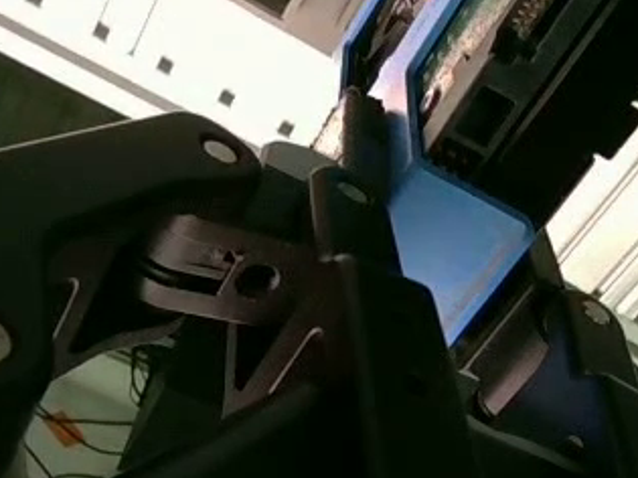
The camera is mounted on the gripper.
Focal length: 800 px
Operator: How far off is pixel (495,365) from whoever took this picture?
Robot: Pixel (495,365) sits about 12.9 cm away.
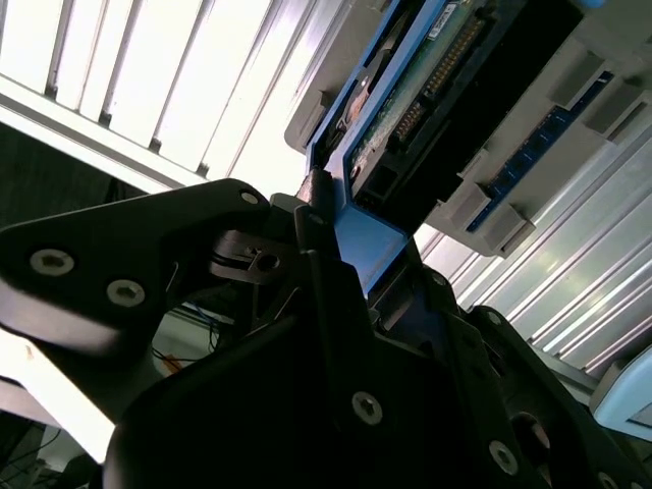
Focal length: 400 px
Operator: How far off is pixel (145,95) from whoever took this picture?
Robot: Pixel (145,95) sits about 29.1 cm away.
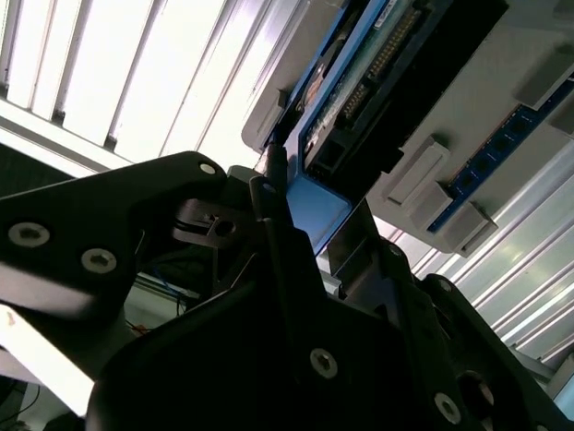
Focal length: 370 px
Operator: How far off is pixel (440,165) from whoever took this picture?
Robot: Pixel (440,165) sits about 26.3 cm away.
